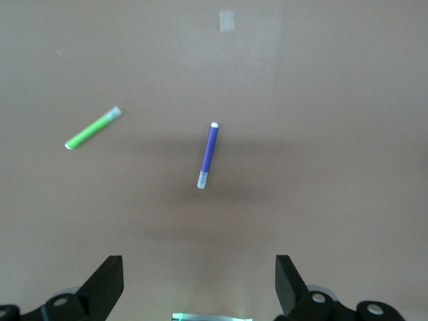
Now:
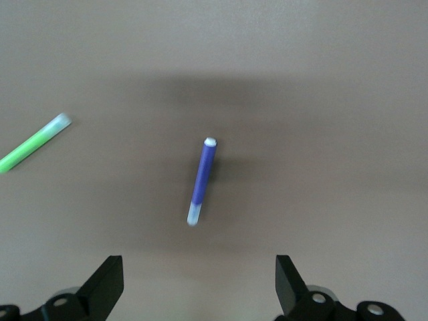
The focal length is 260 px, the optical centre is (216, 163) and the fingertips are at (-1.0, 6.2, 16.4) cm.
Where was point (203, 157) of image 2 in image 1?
[210, 135]
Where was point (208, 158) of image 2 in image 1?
[213, 136]
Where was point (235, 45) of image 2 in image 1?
[230, 62]
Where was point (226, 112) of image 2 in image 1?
[224, 105]
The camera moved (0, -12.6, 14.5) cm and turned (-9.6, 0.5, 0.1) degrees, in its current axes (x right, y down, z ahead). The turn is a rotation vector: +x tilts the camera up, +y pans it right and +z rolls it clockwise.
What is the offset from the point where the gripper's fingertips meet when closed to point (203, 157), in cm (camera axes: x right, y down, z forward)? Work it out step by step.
Same point in image 1: (210, 135)
Lens distortion: small
With the camera's turn undone = (210, 135) rotated by (9.6, -0.5, -0.1) degrees = (207, 90)
Disparity in y = 90 - 157 = -67 px
Pixels from centre = 90 - 163 = -73 px
Depth = (focal length * move down - pixels from centre * move ahead) / disparity = (260 * (-12.6) - (-73) * 14.5) / (-67) = (-3276 - (-1058.5)) / (-67) = -2217.5 / (-67) = 33.1 cm
Right of the camera = (x - centre x) * depth / focal length = (203 - 216) * 33.1 / 260 = -1.7 cm
Down from the camera = (y - centre y) * depth / focal length = (157 - 163) * 33.1 / 260 = -0.8 cm
From the fingertips = (right, down, depth) - fingertips = (-1.7, -0.8, 33.1) - (-1.0, 6.2, 16.4) = (-0.7, -7.0, 16.7) cm
Between the fingers? no
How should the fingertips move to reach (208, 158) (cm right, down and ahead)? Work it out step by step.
Same point in image 1: (213, 136)
Lens distortion: small
With the camera's turn undone = (213, 136) rotated by (9.6, -0.5, -0.1) degrees = (211, 91)
Disparity in y = 91 - 158 = -67 px
Pixels from centre = 91 - 163 = -72 px
Depth = (focal length * move down - pixels from centre * move ahead) / disparity = (260 * (-12.6) - (-72) * 14.5) / (-67) = (-3276 - (-1044)) / (-67) = -2232 / (-67) = 33.3 cm
Right of the camera = (x - centre x) * depth / focal length = (208 - 216) * 33.3 / 260 = -1.0 cm
Down from the camera = (y - centre y) * depth / focal length = (158 - 163) * 33.3 / 260 = -0.6 cm
From the fingertips = (right, down, depth) - fingertips = (-1.0, -0.6, 33.3) - (-1.0, 6.2, 16.4) = (0.0, -6.8, 16.9) cm
Between the fingers? no
